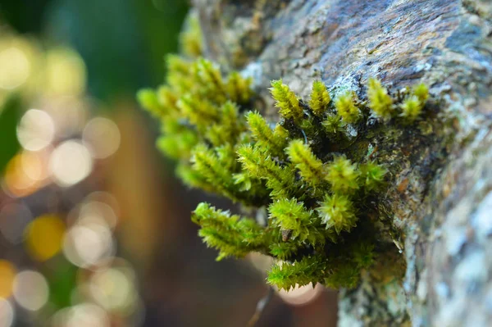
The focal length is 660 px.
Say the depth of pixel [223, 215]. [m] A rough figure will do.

Approx. 0.11 metres

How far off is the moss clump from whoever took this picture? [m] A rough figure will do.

Approx. 0.11 metres

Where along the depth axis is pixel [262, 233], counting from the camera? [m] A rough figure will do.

Approx. 0.11 metres

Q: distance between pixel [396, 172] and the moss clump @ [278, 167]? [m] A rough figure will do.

Approx. 0.02 metres

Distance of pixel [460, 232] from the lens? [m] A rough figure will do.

Approx. 0.10 metres

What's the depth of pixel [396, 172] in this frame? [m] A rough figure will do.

Approx. 0.11 metres

